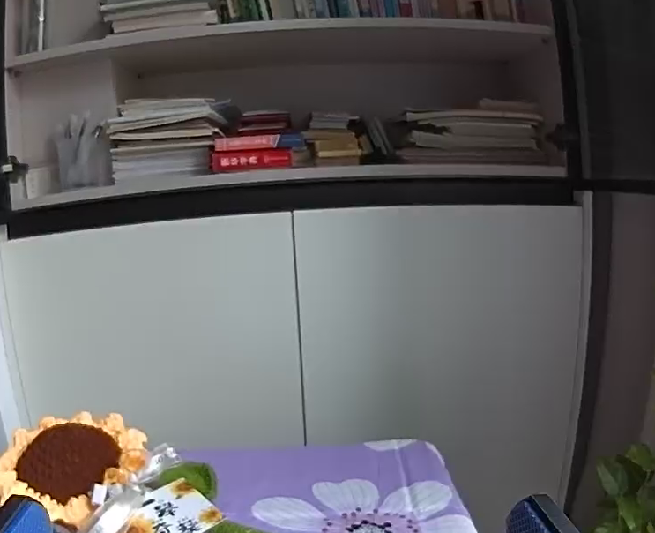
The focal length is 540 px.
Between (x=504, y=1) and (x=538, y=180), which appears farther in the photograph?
(x=504, y=1)

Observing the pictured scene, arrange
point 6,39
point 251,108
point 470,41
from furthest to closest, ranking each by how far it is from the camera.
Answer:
point 251,108 → point 470,41 → point 6,39

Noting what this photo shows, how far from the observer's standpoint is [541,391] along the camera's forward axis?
3.125 ft

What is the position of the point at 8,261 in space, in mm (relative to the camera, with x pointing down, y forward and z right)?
(-23, 843, -559)

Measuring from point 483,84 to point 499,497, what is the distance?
0.90 m

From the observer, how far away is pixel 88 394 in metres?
0.89

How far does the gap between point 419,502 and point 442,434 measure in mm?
408

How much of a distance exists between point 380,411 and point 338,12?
0.76 metres

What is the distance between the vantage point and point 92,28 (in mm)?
882

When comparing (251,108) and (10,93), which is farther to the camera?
(251,108)

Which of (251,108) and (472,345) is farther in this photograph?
(251,108)

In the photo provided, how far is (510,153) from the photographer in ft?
3.31

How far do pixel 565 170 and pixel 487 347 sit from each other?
1.158 feet

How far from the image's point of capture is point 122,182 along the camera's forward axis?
2.954 feet

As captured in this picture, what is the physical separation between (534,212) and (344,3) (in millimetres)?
533

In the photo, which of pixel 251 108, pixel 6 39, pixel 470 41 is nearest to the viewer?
pixel 6 39

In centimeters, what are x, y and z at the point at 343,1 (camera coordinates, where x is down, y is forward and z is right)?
(-52.3, 98.2, 3.9)

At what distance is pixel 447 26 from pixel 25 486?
94.3 centimetres

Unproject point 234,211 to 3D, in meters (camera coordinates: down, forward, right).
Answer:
(-0.092, 0.885, -0.151)

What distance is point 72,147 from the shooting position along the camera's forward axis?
34.16 inches

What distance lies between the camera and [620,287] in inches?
35.56

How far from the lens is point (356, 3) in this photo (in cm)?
98.4

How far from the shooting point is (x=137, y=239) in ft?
2.82
